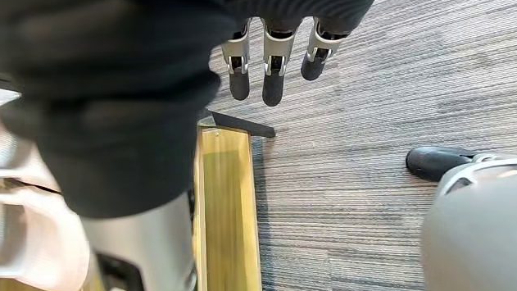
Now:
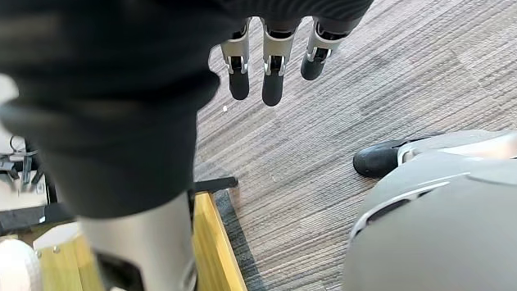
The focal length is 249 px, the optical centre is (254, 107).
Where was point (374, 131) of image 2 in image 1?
[443, 132]
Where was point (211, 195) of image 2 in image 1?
[250, 137]
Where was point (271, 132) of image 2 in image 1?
[328, 97]
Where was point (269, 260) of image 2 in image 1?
[283, 214]
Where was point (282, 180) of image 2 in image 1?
[321, 148]
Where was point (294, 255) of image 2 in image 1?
[308, 219]
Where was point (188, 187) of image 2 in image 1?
on the gripper
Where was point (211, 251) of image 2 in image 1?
[235, 187]
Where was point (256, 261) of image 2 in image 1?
[269, 211]
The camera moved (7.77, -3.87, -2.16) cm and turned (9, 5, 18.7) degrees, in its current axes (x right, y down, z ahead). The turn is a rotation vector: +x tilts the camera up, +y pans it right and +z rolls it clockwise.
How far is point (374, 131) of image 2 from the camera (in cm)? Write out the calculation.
In image 1: (443, 132)
Lens distortion: small
Corrected for the turn = (443, 132) rotated by (-9, -5, -18.7) degrees = (417, 113)
Disparity in x = 417 - 374 = 43 px
Pixels from centre = 417 - 254 = 163 px
Depth = (focal length × move right - pixels from centre × move ahead) / disparity = (249 × 7.77 - 163 × (-2.16)) / 43 = (1934.73 - (-352.08)) / 43 = 2286.81 / 43 = 53.2 cm
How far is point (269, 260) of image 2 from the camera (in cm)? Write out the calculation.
In image 1: (283, 214)
Lens distortion: small
Corrected for the turn = (283, 214) rotated by (-9, -5, -18.7) degrees = (304, 249)
Disparity in x = 304 - 269 = 35 px
Pixels from centre = 304 - 254 = 50 px
Depth = (focal length × move right - pixels from centre × move ahead) / disparity = (249 × 7.77 - 50 × (-2.16)) / 35 = (1934.73 - (-108)) / 35 = 2042.73 / 35 = 58.4 cm
